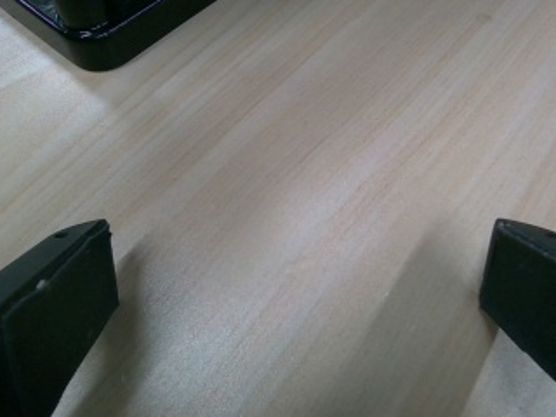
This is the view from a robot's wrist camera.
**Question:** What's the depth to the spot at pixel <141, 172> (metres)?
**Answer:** 0.114

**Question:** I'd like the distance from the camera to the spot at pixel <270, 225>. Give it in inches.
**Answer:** 4.3

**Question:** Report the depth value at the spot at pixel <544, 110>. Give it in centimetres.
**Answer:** 13.2

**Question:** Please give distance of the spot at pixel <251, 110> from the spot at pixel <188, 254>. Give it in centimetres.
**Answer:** 5.3

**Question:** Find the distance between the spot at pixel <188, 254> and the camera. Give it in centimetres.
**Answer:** 10.4

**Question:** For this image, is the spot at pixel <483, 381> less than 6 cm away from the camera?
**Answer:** no

